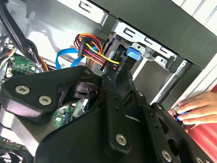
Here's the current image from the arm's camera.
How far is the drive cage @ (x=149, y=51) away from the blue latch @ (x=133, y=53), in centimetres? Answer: 2.2 centimetres.
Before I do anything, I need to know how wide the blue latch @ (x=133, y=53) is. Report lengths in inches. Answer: 0.4 inches.
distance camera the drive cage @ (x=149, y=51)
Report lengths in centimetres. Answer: 15.7 centimetres.
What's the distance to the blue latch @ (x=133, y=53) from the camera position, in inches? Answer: 5.9 inches.
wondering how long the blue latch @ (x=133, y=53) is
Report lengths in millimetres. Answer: 18 millimetres.
